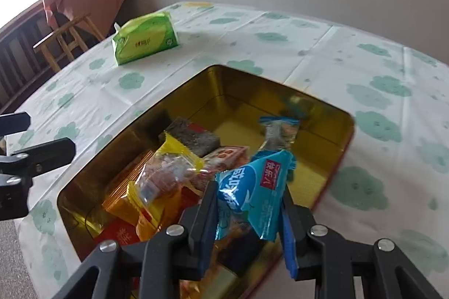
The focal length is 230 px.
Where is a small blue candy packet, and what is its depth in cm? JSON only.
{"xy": [253, 189], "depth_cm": 9.8}
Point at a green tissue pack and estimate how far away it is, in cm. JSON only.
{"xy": [149, 34], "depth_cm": 38.0}
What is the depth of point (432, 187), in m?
0.170
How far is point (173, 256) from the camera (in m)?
0.066
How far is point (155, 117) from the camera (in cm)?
22.0
